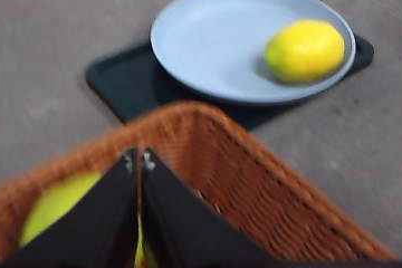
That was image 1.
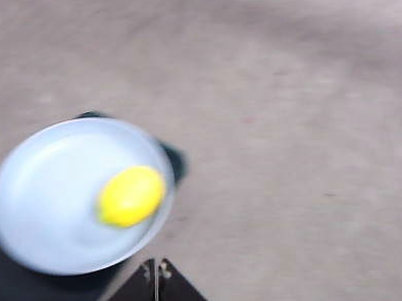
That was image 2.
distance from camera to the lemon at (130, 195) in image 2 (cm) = 48.3
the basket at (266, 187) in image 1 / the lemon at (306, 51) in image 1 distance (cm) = 16.2
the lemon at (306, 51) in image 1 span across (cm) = 7.3
